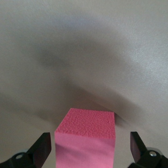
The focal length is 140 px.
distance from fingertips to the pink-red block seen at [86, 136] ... 1.7in
